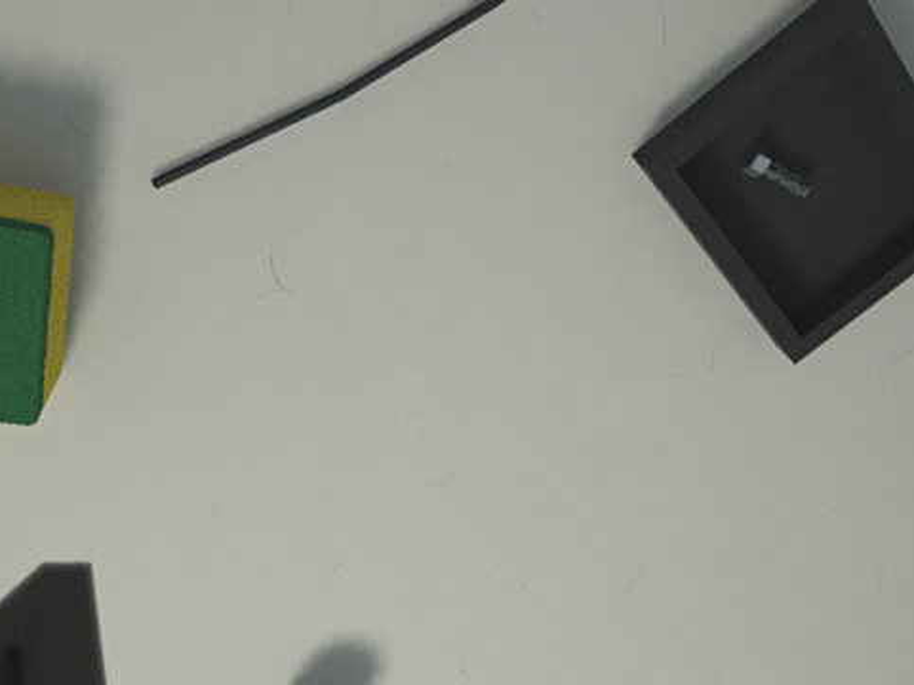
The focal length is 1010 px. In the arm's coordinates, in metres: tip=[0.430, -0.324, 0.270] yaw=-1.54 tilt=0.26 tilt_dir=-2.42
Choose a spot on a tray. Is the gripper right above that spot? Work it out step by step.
Tray: pixel (850, 164)
Where the gripper would land: (395, 96)
Offset right in the image ≈ 0.169 m
Offset up in the image ≈ -0.033 m
Image right, in the arm's axes = (cos(yaw), sin(yaw)) = (cos(-1.54), sin(-1.54)) = (0.031, -1.000)
Image up, in the arm's axes = (-sin(yaw), cos(yaw)) = (1.000, 0.031)
Move = offset right × image right + offset up × image up = 0.169 × (0.031, -1.000) + (-0.033) × (1.000, 0.031) = (-0.028, -0.170) m
New position = tip + move = (0.430, -0.324) + (-0.028, -0.170) = (0.402, -0.494) m
Length of the move = √((-0.028)² + (-0.170)²) = 0.172 m
Lined up (within 0.02 m)? 0.172 ≥ 0.02, so no
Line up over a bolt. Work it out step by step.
Bolt: pixel (772, 170)
Where the gripper would land: (395, 96)
Offset right in the image ≈ 0.134 m
Offset up in the image ≈ -0.031 m
Image right, in the arm's axes = (cos(yaw), sin(yaw)) = (cos(-1.54), sin(-1.54)) = (0.031, -1.000)
Image up, in the arm's axes = (-sin(yaw), cos(yaw)) = (1.000, 0.031)
Move = offset right × image right + offset up × image up = 0.134 × (0.031, -1.000) + (-0.031) × (1.000, 0.031) = (-0.027, -0.135) m
New position = tip + move = (0.430, -0.324) + (-0.027, -0.135) = (0.403, -0.459) m
Length of the move = √((-0.027)² + (-0.135)²) = 0.138 m
Lined up before the move (within 0.02 m)? 0.138 ≥ 0.02, so no
